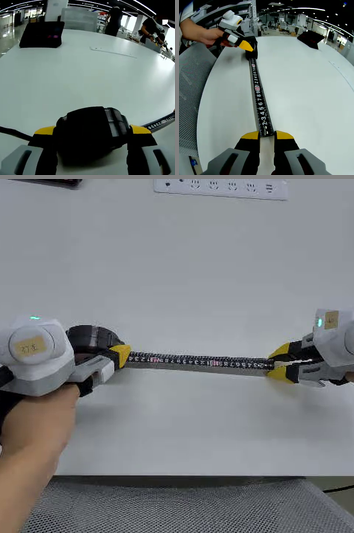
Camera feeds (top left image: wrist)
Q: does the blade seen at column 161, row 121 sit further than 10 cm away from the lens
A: Yes.
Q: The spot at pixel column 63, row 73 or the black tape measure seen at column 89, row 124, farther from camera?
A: The spot at pixel column 63, row 73.
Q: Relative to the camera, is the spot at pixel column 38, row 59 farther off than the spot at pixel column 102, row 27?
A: No.
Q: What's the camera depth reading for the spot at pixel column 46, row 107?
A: Approx. 17.0 cm.
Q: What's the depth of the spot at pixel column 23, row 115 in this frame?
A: Approx. 14.3 cm.
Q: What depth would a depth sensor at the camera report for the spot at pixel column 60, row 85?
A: Approx. 22.1 cm.
